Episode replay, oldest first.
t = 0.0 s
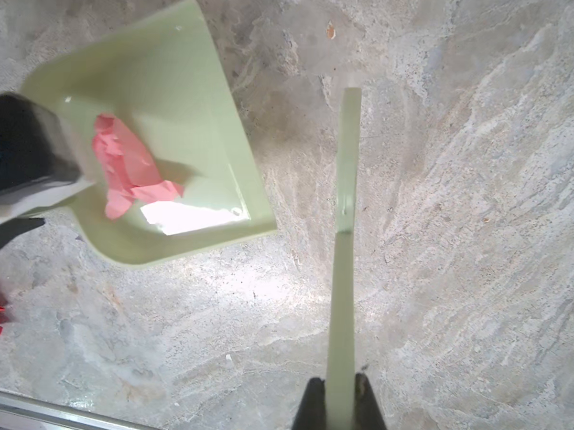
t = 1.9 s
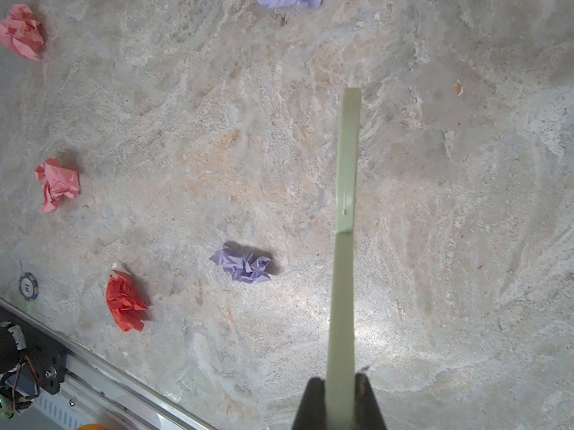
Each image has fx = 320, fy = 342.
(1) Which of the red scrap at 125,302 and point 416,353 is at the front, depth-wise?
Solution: point 416,353
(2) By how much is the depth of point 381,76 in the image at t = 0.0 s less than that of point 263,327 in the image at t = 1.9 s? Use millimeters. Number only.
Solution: 99
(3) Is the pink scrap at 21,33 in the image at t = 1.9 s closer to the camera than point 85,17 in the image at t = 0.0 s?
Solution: no
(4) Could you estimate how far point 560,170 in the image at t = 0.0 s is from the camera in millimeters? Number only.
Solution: 243
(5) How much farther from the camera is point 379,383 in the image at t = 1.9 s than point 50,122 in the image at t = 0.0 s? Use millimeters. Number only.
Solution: 157
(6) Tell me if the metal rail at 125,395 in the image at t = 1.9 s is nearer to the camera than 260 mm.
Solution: no
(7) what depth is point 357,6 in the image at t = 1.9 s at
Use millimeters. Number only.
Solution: 283
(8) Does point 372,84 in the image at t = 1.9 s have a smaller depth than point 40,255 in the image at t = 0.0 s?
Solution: yes
